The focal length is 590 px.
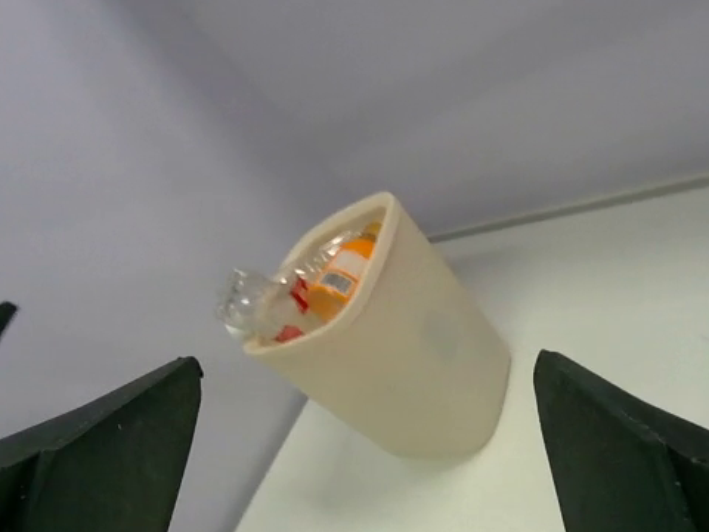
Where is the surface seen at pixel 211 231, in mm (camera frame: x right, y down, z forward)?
(-228, -55, 957)

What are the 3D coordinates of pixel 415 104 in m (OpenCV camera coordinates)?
(0.098, -0.254, 0.928)

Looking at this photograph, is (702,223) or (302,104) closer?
(702,223)

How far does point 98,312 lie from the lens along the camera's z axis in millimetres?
838

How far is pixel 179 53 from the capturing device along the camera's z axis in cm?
95.5

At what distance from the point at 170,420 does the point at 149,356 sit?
79.7 cm

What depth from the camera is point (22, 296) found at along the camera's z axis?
2.562 feet

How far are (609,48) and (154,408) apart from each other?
0.737 meters

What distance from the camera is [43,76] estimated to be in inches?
32.60

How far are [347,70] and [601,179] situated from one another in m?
0.429

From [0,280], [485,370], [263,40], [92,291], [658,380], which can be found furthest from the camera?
[263,40]

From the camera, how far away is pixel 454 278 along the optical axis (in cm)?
65.5

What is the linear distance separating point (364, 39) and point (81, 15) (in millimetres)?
405

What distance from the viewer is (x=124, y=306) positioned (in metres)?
0.861

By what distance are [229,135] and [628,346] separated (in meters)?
0.698

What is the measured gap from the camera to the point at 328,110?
3.403 ft

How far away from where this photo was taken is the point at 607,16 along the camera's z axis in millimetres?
674

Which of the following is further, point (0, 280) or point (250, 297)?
point (0, 280)

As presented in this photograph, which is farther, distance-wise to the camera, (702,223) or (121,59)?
(121,59)

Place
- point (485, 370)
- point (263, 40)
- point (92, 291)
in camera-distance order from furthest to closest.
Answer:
point (263, 40) → point (92, 291) → point (485, 370)

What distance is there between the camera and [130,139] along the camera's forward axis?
89.2 centimetres

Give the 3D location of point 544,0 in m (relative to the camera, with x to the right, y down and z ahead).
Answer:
(0.227, -0.317, 0.697)

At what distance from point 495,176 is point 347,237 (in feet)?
1.194
